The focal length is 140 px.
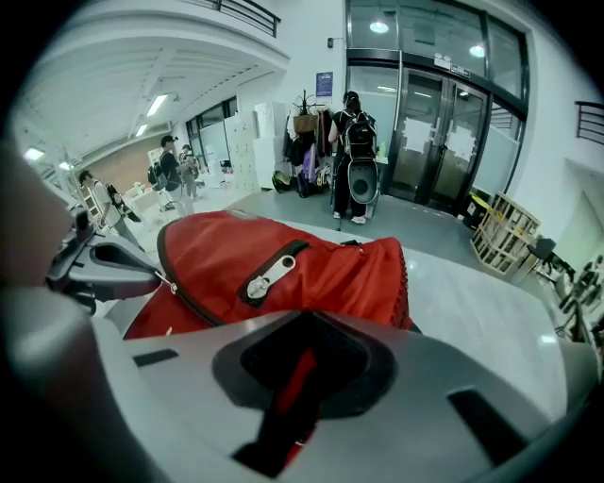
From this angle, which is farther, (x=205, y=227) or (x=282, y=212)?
(x=282, y=212)

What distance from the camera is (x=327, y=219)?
1867 mm

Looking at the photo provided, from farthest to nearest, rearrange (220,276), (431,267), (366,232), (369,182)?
(366,232)
(369,182)
(431,267)
(220,276)

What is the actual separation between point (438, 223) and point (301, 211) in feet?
7.355

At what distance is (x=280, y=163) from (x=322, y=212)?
1.380 metres

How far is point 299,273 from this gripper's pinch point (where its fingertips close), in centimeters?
3.2

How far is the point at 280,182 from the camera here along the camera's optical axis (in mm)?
2531

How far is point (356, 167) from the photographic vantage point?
134.0cm

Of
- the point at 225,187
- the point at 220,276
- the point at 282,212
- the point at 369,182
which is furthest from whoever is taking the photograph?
the point at 225,187

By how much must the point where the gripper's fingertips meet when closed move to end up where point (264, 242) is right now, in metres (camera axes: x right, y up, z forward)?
(-0.037, 0.052, 0.037)

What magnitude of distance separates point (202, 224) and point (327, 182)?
257.4 centimetres

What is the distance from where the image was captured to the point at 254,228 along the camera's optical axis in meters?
0.153

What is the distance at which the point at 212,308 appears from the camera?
0.374 feet

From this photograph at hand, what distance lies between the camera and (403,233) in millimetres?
1638

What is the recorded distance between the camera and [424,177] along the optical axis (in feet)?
6.755

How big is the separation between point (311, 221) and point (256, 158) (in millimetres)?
1871

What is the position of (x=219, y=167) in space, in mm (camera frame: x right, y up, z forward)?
(-2621, 2219, 3595)

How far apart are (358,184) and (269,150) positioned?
182.6cm

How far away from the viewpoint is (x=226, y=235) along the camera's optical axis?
0.471 feet

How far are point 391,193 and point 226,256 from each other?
313.0 centimetres

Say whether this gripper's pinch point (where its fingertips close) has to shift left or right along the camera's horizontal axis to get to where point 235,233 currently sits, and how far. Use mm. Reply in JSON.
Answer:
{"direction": "left", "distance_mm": 71}

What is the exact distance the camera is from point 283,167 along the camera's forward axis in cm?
258.0

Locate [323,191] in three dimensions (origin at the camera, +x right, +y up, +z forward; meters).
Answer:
(0.298, 0.915, 2.540)

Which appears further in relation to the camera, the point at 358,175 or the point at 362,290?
the point at 358,175

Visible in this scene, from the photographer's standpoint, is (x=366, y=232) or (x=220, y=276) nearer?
(x=220, y=276)

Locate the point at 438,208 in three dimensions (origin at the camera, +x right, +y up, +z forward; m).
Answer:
(2.592, 0.644, 2.191)
